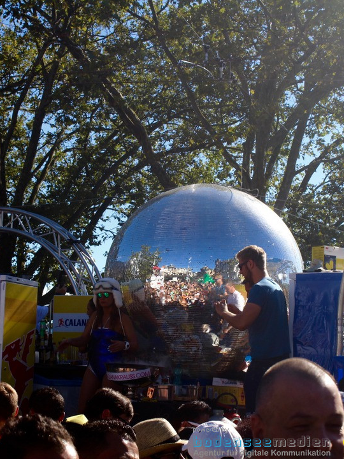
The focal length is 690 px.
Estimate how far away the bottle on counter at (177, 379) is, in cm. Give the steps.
Opposite edges: (176, 366), (176, 390)
Actual size ≈ 25.7 cm
Apparent size = 390 − 366 = 24 px
Distance from the camera = focal length × actual size ÷ apparent size = 690 × 25.7 ÷ 24 = 738.9 cm
